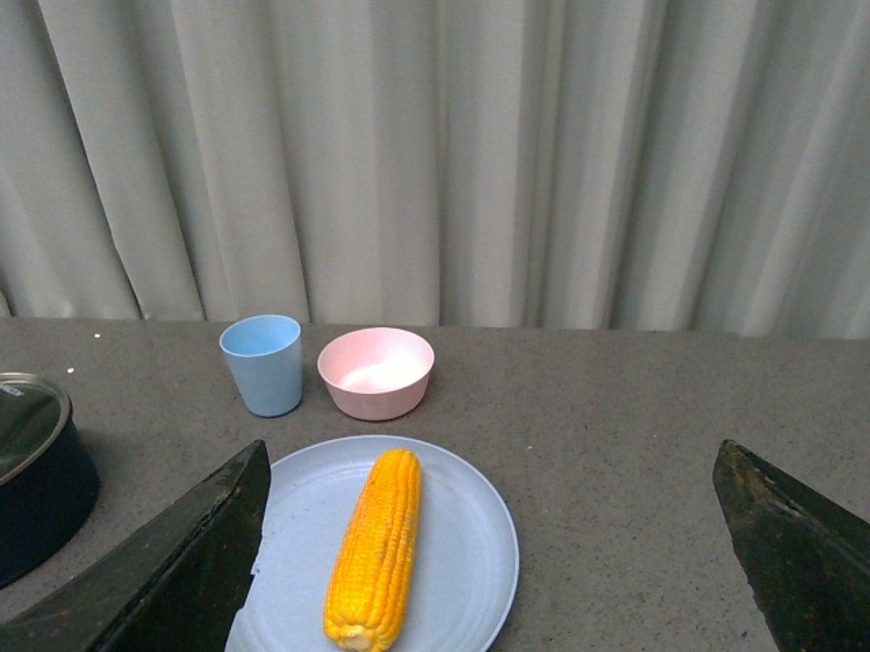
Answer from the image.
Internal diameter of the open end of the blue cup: 7.3 centimetres
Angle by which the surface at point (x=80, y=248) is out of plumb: 8°
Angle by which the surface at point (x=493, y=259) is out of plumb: 3°
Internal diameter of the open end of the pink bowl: 11.4 centimetres
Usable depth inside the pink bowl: 4.4 centimetres
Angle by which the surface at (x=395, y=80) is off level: 88°
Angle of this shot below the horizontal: 29°
